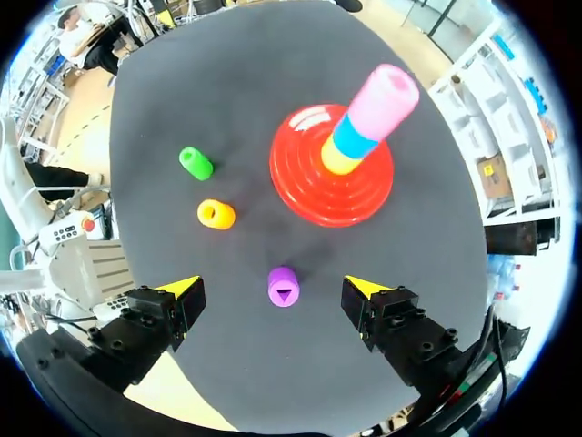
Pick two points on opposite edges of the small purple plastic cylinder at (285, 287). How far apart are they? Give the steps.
True size ≈ 2.9 cm
Endpoints: (268, 287), (298, 287)
Size in pixels = 298 − 268 = 30 px
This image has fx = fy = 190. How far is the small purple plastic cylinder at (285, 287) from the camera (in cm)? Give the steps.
Depth = focal length × true size ÷ size in pixels = 190 × 2.9 ÷ 30 = 18.4 cm
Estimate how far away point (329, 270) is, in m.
0.228
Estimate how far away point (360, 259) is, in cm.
23.0
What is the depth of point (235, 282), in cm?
22.7
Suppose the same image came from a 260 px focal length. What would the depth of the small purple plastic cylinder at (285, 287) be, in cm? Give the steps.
Depth = focal length × true size ÷ size in pixels = 260 × 2.9 ÷ 30 = 25.1 cm
